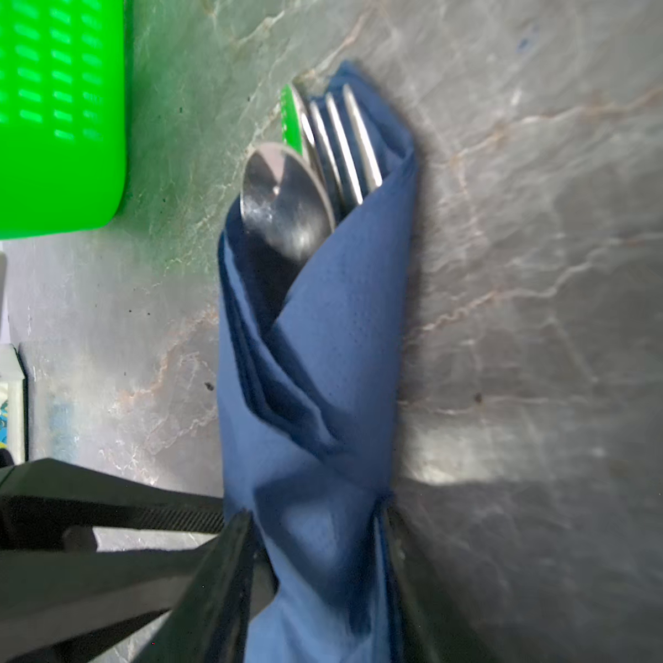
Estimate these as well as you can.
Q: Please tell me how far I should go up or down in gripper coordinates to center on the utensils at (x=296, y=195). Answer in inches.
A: 2.8 in up
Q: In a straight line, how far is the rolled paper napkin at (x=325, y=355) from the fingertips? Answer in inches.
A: 1.7 in
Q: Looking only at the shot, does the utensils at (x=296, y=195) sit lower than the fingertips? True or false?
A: false
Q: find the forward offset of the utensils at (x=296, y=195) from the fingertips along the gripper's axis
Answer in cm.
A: 3.7 cm
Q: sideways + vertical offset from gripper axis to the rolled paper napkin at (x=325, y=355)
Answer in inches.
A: 0.1 in right, then 1.6 in up
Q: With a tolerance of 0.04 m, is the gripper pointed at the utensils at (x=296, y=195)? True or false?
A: false
